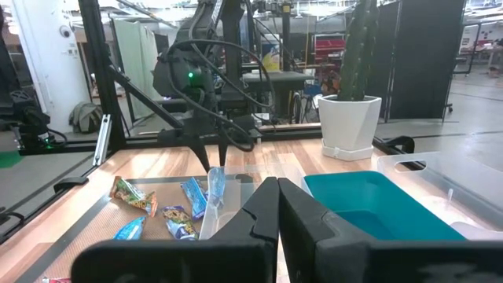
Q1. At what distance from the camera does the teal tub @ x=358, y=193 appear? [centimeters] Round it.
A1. 41

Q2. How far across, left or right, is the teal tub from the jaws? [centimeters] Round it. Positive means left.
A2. -16

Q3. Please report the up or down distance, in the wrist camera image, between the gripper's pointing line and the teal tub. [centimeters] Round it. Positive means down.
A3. +16

